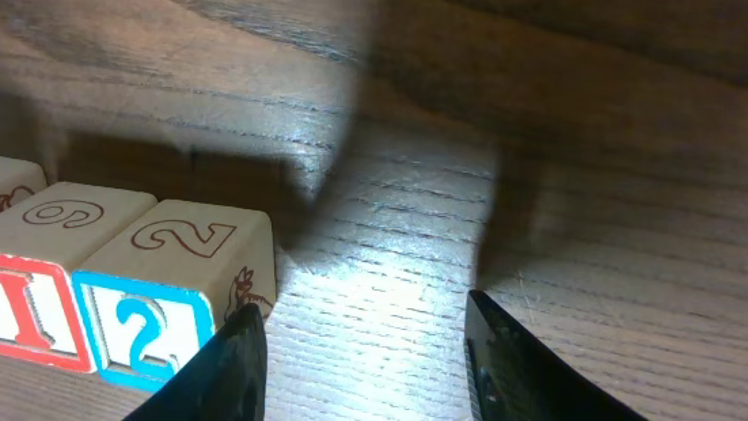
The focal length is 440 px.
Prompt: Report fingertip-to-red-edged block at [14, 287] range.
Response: Distance is 0.069 meters.

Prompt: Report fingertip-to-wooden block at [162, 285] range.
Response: Distance is 0.040 meters.

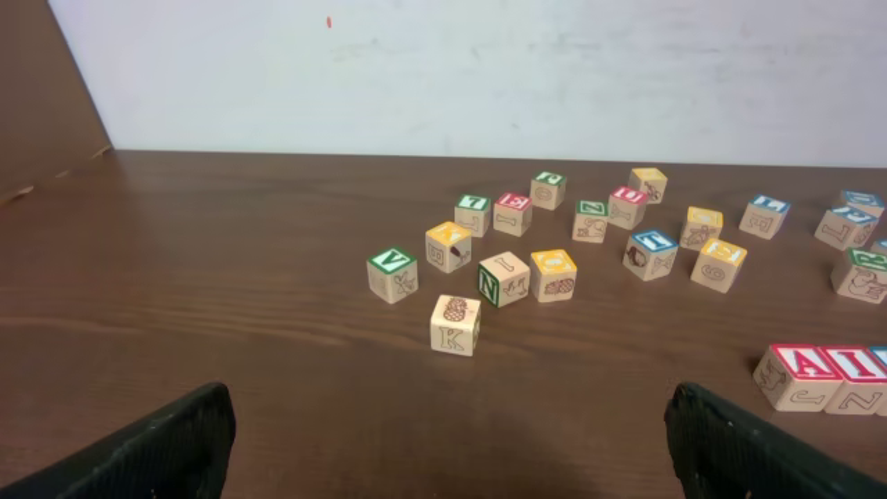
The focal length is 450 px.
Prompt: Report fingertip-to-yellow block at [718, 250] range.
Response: Distance is 0.360 meters.

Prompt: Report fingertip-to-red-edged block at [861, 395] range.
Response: Distance is 0.306 meters.

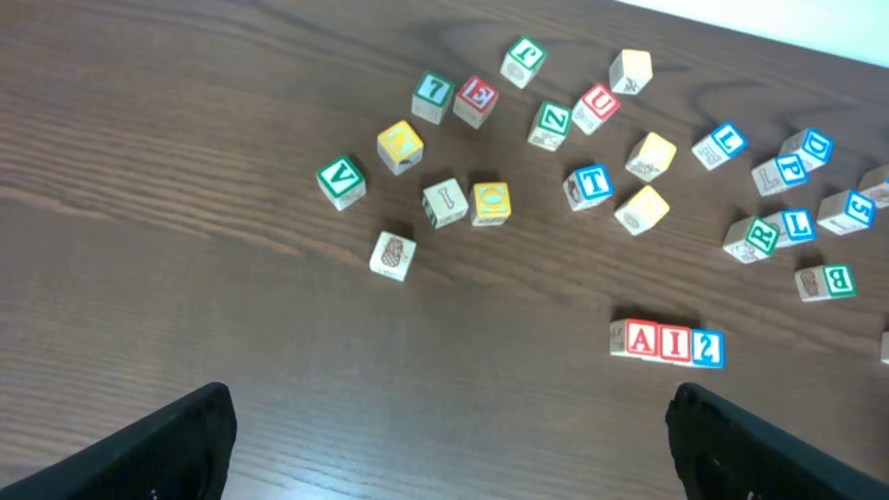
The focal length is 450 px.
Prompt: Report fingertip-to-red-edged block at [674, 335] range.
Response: Distance is 0.348 meters.

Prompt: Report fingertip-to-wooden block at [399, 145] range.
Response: Distance is 0.324 meters.

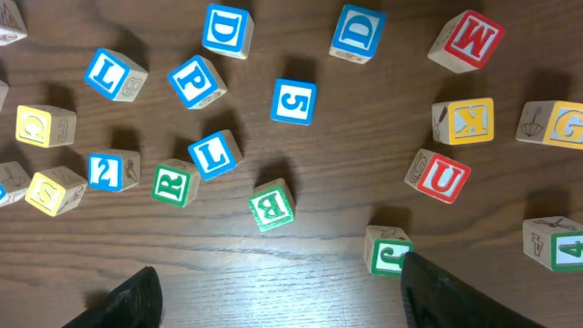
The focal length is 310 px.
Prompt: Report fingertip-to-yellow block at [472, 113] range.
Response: Distance is 0.204 meters.

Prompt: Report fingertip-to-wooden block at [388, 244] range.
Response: Distance is 0.176 meters.

